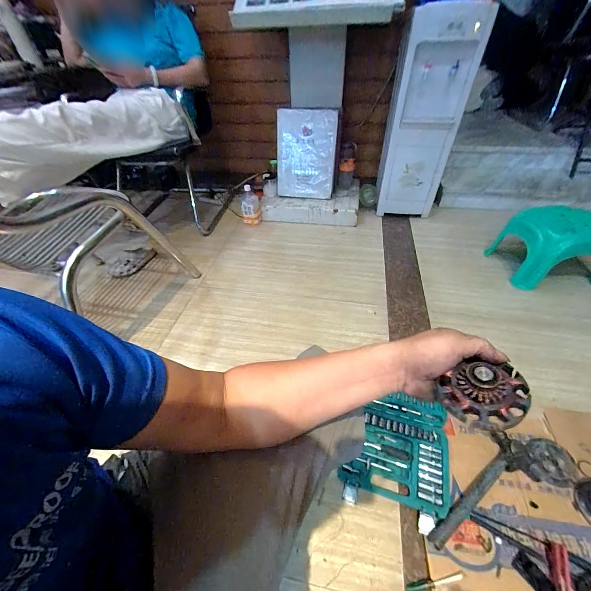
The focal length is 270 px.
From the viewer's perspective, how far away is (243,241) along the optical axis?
1437 millimetres

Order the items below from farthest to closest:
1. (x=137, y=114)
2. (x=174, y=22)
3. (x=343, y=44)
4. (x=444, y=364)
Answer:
(x=343, y=44)
(x=137, y=114)
(x=174, y=22)
(x=444, y=364)

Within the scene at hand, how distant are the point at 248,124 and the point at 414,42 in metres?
0.905

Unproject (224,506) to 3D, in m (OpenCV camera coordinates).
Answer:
(-0.084, 0.248, 0.321)

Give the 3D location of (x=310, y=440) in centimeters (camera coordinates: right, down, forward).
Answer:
(2.0, 19.0, 35.9)

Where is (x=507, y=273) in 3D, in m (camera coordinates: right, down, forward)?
(0.937, -0.096, 1.209)

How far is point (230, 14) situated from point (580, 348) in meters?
1.676

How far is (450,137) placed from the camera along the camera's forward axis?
4.385 ft

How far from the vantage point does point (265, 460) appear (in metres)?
0.350

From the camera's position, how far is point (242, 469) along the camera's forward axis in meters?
0.343

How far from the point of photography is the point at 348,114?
1.605 m

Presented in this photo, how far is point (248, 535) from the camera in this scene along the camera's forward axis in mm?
308

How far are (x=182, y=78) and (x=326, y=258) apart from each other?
3.154 feet

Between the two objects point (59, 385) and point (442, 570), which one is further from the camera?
point (442, 570)

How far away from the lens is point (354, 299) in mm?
1123

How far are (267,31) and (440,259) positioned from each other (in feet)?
4.039

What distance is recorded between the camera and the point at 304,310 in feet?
3.542

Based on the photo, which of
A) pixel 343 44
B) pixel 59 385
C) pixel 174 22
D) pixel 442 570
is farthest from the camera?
pixel 343 44

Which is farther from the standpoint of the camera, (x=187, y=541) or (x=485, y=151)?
(x=485, y=151)

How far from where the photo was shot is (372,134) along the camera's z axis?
1768mm

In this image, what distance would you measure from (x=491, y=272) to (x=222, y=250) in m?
1.281

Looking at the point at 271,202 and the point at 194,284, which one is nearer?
the point at 194,284

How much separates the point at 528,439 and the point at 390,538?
442 millimetres
